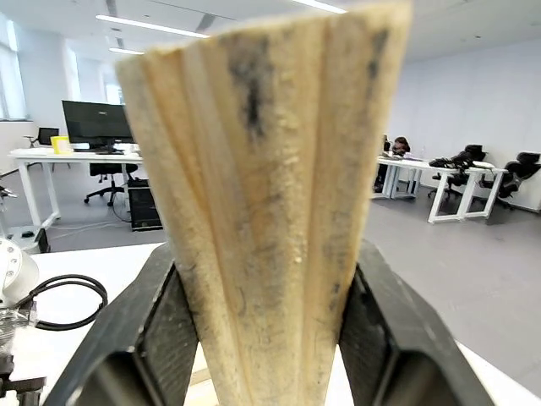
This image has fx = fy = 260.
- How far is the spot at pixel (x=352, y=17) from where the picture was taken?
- Roughly 6.2 centimetres.
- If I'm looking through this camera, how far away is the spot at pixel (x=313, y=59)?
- Roughly 5.9 centimetres.
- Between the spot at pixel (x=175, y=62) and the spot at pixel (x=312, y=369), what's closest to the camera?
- The spot at pixel (x=175, y=62).
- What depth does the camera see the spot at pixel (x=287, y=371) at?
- Roughly 7.9 centimetres.
